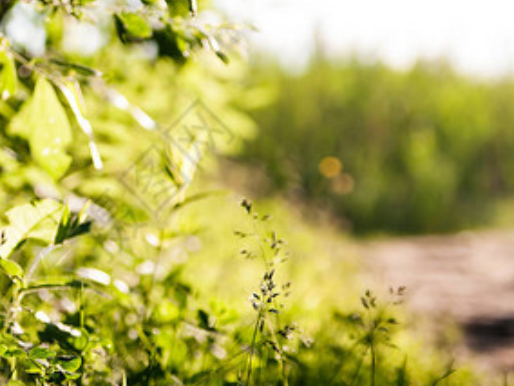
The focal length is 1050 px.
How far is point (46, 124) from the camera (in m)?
0.683
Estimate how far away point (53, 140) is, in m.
0.685
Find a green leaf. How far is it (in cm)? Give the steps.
Position in the image: (46, 129)
Opposite edges: (37, 82), (57, 178)
Size in the image = sqrt((57 - 37)^2 + (178 - 82)^2) = 98 px
Actual size: about 6.4 cm
Depth = focal length * actual size / size in the image = 1050 * 6.4 / 98 = 68.6 cm
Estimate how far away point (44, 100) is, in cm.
67.9
